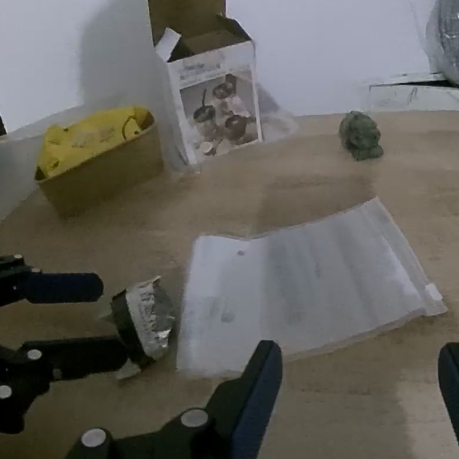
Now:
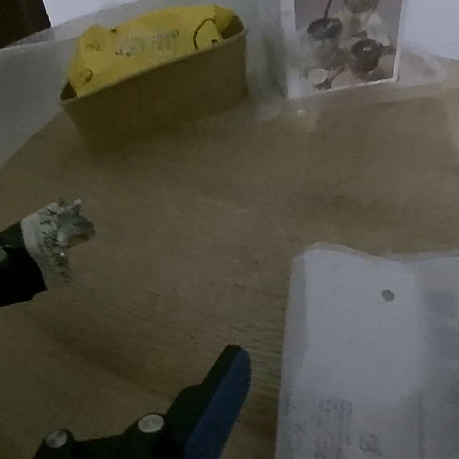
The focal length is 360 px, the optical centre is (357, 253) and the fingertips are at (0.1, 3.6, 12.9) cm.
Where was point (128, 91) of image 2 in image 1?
[84, 172]
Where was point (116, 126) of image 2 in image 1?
[77, 197]
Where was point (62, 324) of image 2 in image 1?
[56, 315]
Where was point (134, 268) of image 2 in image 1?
[100, 275]
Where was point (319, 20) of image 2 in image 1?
[200, 108]
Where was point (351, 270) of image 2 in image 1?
[221, 243]
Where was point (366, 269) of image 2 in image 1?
[230, 242]
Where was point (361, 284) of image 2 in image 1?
[226, 250]
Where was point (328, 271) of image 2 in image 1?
[207, 246]
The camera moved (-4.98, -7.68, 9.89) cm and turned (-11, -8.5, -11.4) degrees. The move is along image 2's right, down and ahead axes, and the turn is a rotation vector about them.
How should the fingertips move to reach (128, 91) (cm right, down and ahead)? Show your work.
In image 1: (84, 172)
Lens distortion: too large to triangulate
Estimated depth ≈ 19.9 cm
Right of the camera ≈ -16.4 cm
Down from the camera ≈ -11.6 cm
Offset = (right, down, depth) - fingertips = (-16.4, -11.6, 19.9) - (0.1, 3.6, 12.9) = (-16.5, -15.2, 7.0) cm
Between the fingers? no
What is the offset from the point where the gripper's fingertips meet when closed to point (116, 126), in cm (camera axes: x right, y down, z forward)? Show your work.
In image 1: (77, 197)
Lens distortion: too large to triangulate
Estimated depth ≈ 21.6 cm
Right of the camera ≈ -18.4 cm
Down from the camera ≈ -9.7 cm
Offset = (right, down, depth) - fingertips = (-18.4, -9.7, 21.6) - (0.1, 3.6, 12.9) = (-18.5, -13.3, 8.7) cm
Between the fingers? no
